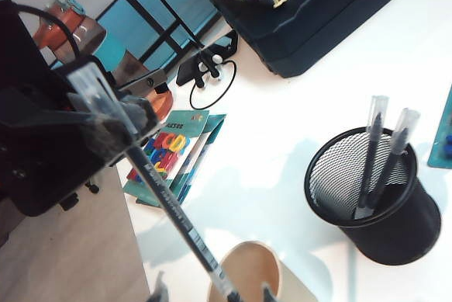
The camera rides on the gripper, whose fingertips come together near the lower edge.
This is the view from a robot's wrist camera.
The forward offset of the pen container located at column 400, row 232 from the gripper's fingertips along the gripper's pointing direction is 6 inches.
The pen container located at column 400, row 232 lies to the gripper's right.
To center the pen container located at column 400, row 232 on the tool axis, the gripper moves 5 inches right and 5 inches down.
